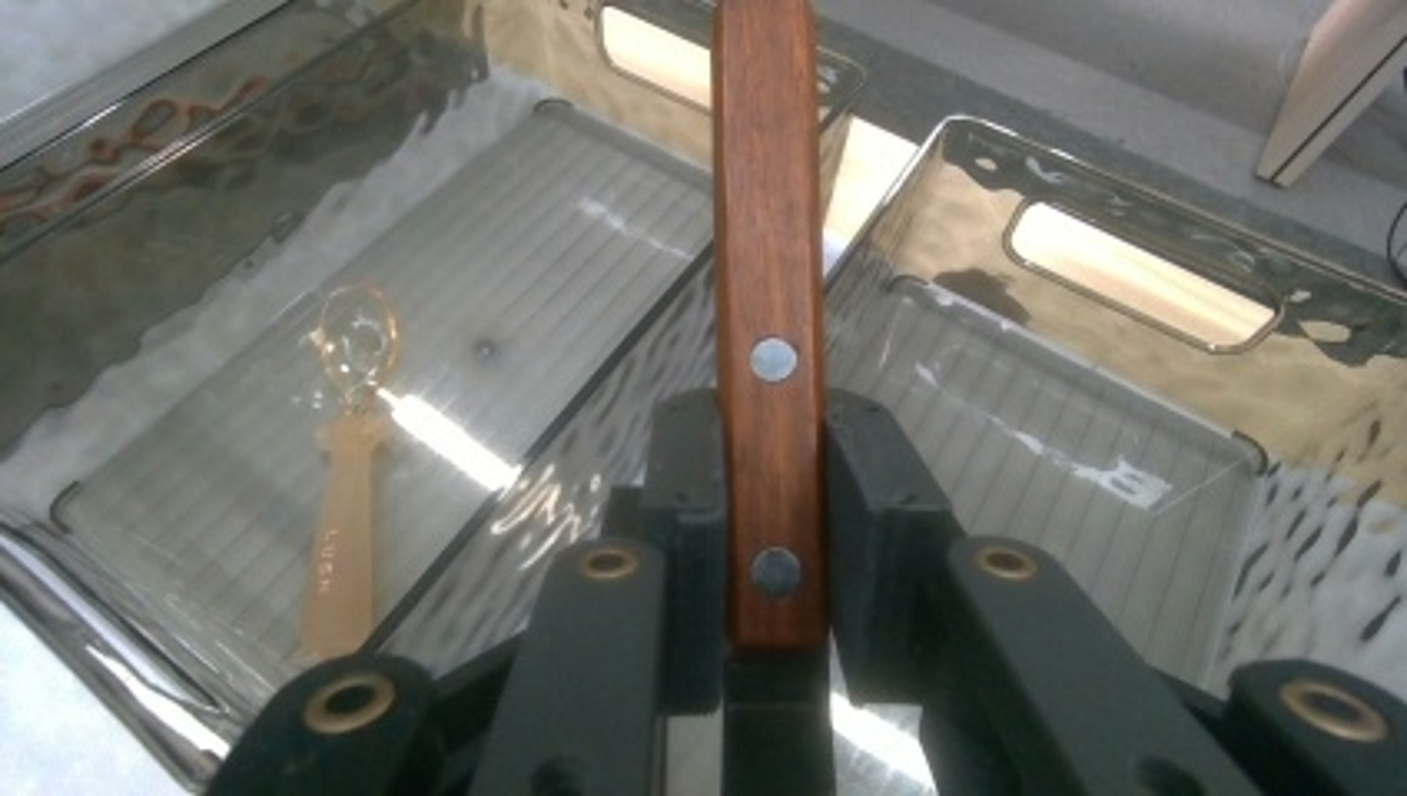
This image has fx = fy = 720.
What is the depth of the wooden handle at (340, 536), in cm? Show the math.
True size ≈ 1.6 cm
Edges: (315, 535), (368, 538)
Size in the image = sqrt((368 - 315)^2 + (538 - 535)^2) = 53 px
Depth = focal length * true size / size in the image = 720 * 1.6 / 53 = 21.7 cm
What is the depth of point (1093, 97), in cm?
134.0
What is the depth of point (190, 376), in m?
0.25
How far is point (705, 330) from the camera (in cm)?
23.0
